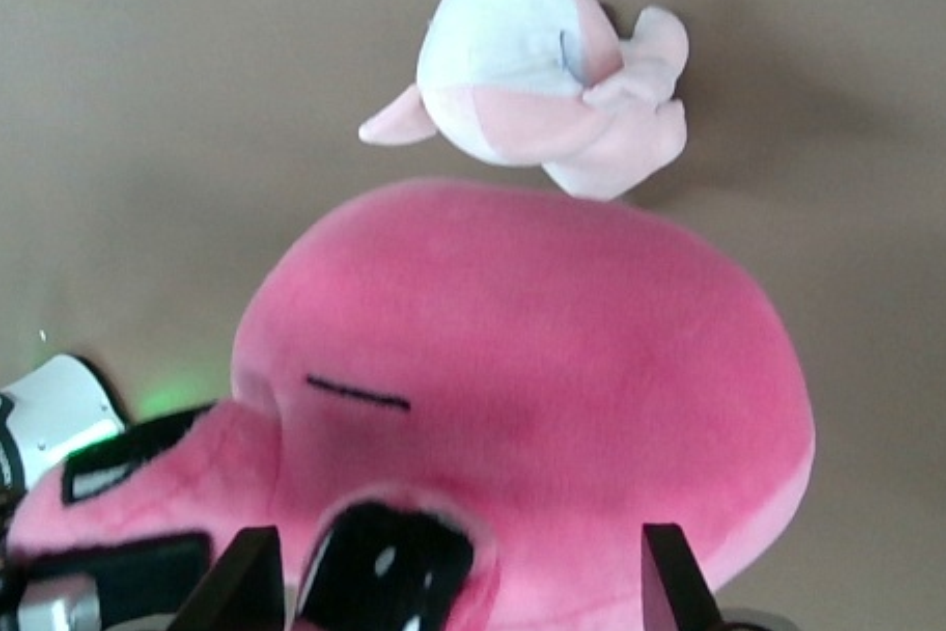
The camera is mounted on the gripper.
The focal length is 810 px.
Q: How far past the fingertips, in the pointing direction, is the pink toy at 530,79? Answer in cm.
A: Approximately 22.1 cm
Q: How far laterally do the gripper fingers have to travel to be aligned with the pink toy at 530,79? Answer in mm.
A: Right: 21 mm
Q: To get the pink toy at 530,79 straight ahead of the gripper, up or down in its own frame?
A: Up
